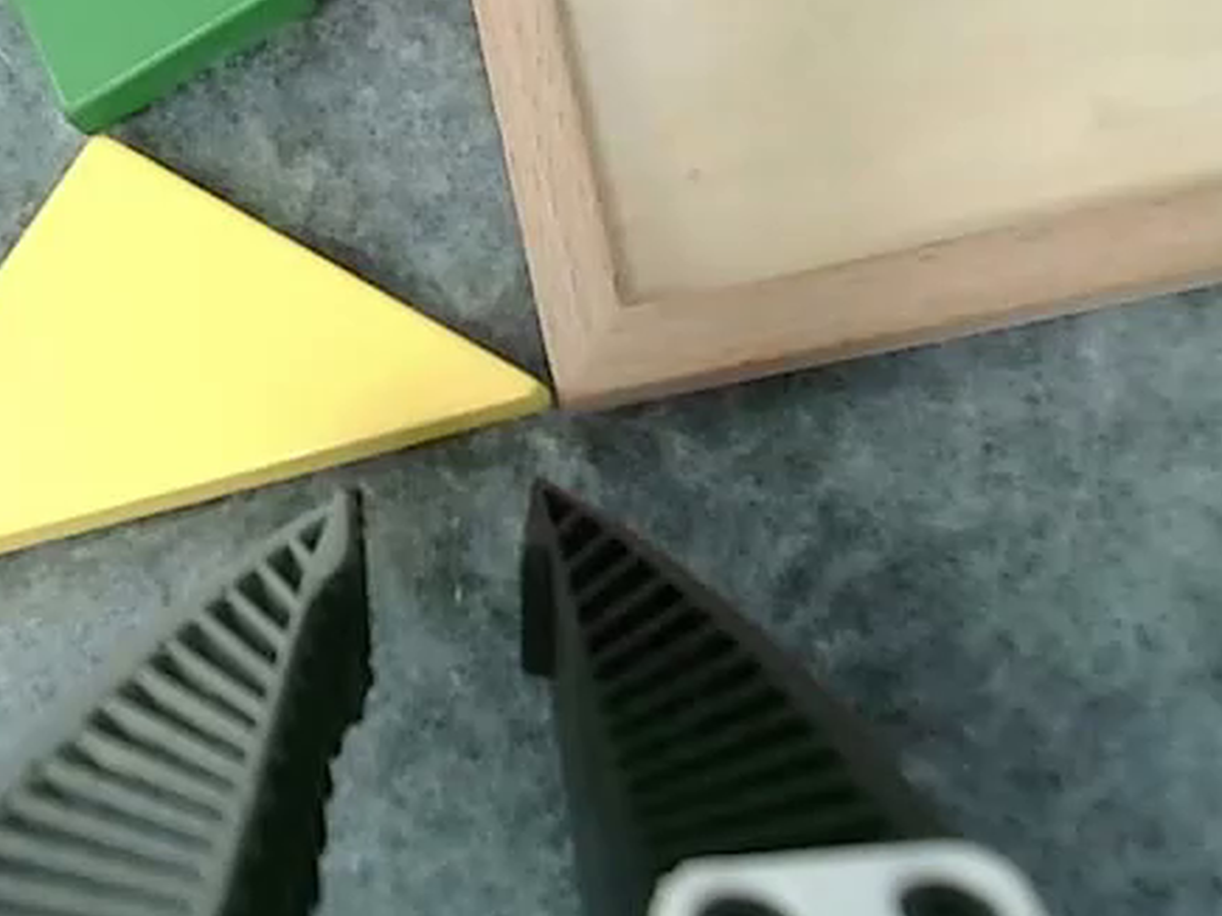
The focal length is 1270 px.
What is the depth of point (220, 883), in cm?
7.8
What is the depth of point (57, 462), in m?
0.15
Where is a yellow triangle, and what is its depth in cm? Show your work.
Location: (161, 352)
Opposite edges: (76, 158), (167, 506)
Size in pixels = sqrt((167 - 76)^2 + (506 - 158)^2) = 360 px
True size ≈ 4.5 cm
Depth = focal length * true size / size in pixels = 1270 * 4.5 / 360 = 15.9 cm
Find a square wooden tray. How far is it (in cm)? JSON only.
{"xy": [928, 1], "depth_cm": 15.5}
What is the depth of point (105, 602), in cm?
15.3
